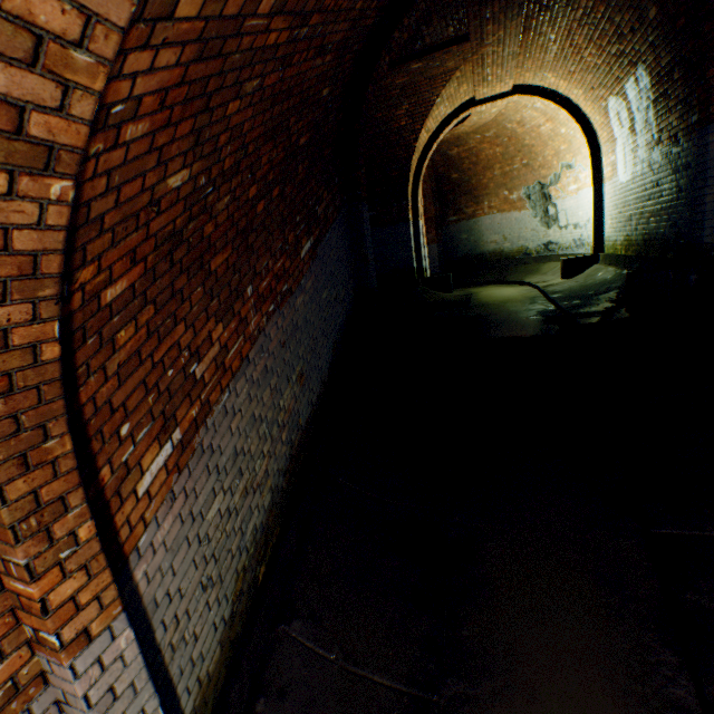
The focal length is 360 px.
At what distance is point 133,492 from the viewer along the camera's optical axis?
6.66ft

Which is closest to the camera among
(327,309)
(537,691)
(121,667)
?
(121,667)

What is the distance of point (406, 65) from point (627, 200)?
16.3ft

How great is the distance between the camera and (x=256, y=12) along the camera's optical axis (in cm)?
175

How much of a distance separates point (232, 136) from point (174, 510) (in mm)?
2450

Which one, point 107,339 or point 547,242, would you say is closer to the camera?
point 107,339

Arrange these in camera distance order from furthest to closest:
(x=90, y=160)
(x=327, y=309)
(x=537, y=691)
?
(x=327, y=309) → (x=537, y=691) → (x=90, y=160)

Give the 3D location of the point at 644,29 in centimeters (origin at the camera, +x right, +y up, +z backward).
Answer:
(397, 452, -493)

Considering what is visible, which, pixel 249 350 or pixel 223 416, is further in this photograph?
pixel 249 350

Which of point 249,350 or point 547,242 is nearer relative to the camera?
point 249,350

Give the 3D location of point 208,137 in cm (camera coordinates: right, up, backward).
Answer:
(-86, 126, -205)

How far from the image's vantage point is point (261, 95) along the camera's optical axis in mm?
2439

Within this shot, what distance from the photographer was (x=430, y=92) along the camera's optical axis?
7.66 meters

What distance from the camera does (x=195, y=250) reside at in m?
2.36

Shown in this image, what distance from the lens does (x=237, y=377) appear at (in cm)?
292

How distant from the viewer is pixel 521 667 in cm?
269

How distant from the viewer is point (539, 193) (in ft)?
37.7

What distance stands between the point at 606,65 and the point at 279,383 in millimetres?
7822

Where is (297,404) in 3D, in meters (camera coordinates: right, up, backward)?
(-0.64, -0.51, -3.80)

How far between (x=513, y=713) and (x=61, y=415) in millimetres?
3424

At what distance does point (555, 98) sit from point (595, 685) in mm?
10414

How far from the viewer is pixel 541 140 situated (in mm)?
10336

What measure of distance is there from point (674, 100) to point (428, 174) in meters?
8.52
